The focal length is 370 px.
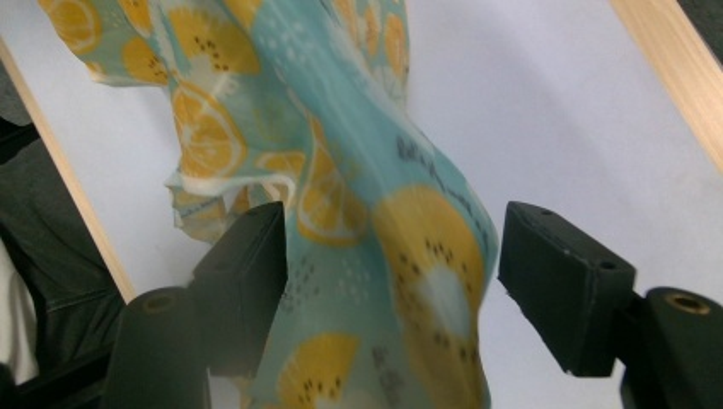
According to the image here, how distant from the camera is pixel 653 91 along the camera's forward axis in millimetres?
330

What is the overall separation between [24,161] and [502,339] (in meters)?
0.569

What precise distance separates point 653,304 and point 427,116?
11.34 inches

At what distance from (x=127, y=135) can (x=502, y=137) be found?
1.116ft

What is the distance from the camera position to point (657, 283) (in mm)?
326

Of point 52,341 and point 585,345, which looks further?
point 52,341

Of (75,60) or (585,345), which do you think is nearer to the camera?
(585,345)

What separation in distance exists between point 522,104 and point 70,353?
56.5 centimetres

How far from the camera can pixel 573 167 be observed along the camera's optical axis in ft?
1.083

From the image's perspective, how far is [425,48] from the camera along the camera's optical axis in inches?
13.22

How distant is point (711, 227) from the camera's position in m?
0.325

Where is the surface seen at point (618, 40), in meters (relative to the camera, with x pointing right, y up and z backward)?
(0.233, 0.148, -0.332)

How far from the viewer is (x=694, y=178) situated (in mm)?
326

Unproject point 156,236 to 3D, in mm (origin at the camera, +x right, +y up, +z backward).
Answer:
(-185, -29, -333)

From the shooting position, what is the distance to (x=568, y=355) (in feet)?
0.250

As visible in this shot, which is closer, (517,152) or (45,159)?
(517,152)

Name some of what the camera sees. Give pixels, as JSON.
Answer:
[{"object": "cloth", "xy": [367, 212]}]

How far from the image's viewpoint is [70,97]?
0.339 meters
